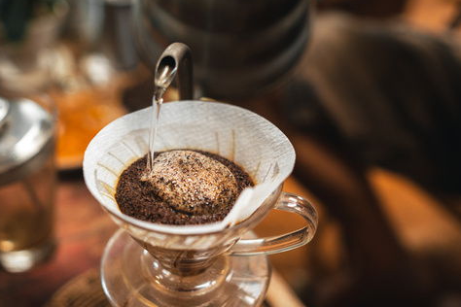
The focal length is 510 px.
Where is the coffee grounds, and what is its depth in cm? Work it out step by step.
Position in the image: (158, 207)
Endpoints: (115, 198), (253, 186)
Size in the image = √((253 − 115)² + (198 − 186)²) = 139 px
True size ≈ 7.5 cm
Depth = focal length × true size ÷ size in the image = 510 × 7.5 ÷ 139 = 27.5 cm
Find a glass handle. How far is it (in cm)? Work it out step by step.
Position in the image: (285, 238)
Endpoints: (231, 255), (314, 207)
Size in the image = √((314 − 231)² + (255 − 207)²) = 96 px
True size ≈ 5.6 cm
Depth = focal length × true size ÷ size in the image = 510 × 5.6 ÷ 96 = 29.8 cm
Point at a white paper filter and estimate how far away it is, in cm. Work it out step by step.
Position in the image: (193, 135)
Endpoints: (84, 156), (294, 153)
Size in the image = √((294 − 84)² + (156 − 153)²) = 210 px
True size ≈ 12.1 cm
Depth = focal length × true size ÷ size in the image = 510 × 12.1 ÷ 210 = 29.4 cm
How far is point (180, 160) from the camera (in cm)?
28.6
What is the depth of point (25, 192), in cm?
40.7
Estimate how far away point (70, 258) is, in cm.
45.1
